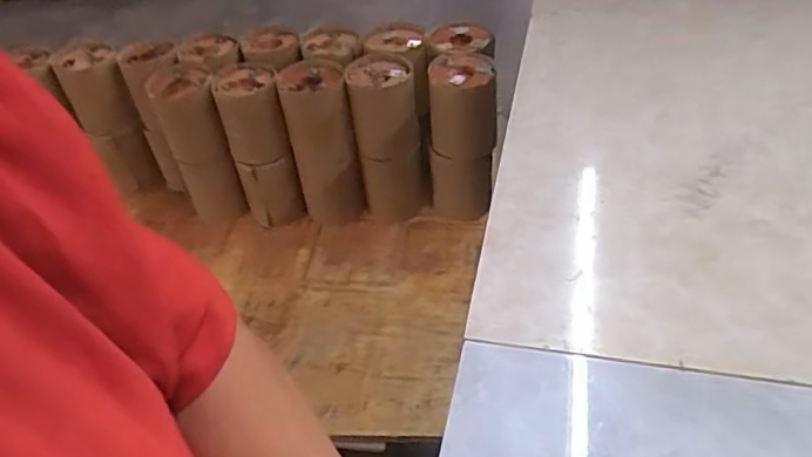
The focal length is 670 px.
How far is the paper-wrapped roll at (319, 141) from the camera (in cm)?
90.9
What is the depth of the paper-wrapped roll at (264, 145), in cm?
90.8
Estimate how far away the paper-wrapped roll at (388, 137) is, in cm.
90.8
